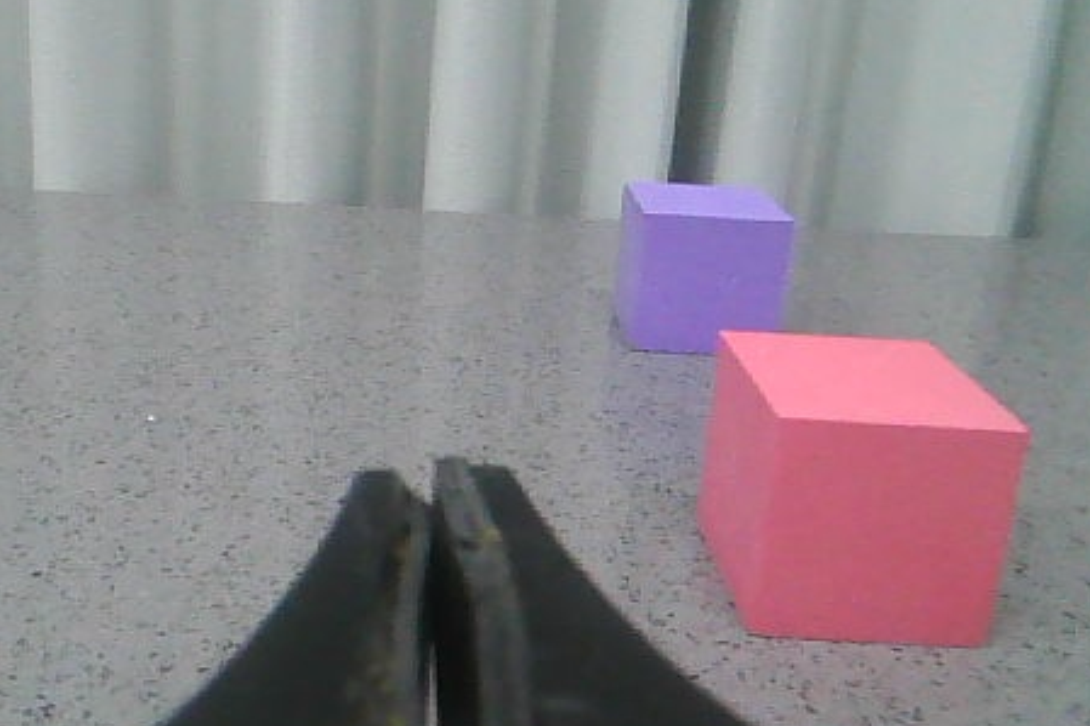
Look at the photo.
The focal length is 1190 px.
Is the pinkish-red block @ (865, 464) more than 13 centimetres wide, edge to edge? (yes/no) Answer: no
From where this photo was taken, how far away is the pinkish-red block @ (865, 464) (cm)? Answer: Its depth is about 28.8 centimetres.
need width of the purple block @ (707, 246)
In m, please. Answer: It measures about 0.068 metres.
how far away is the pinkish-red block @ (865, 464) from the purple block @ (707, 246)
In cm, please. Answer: Around 20.5 centimetres.
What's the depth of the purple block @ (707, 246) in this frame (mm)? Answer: 485 millimetres.
